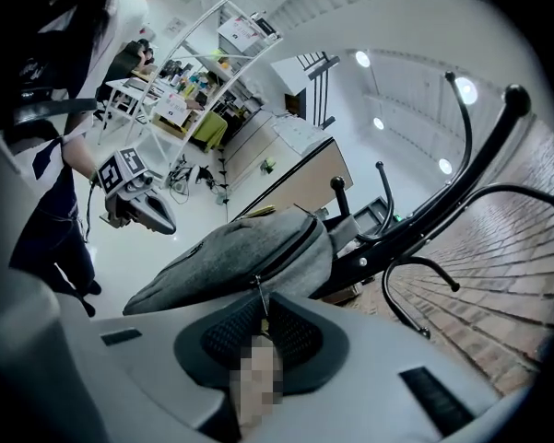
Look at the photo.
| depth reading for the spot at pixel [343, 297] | 150 cm. |
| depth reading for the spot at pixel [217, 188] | 221 cm. |
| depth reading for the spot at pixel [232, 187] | 227 cm. |
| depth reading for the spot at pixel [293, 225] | 14 cm. |
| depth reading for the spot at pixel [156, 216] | 22 cm. |
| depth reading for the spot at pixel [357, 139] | 434 cm. |
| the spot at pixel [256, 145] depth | 227 cm. |
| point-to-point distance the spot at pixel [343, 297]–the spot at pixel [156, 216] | 190 cm. |
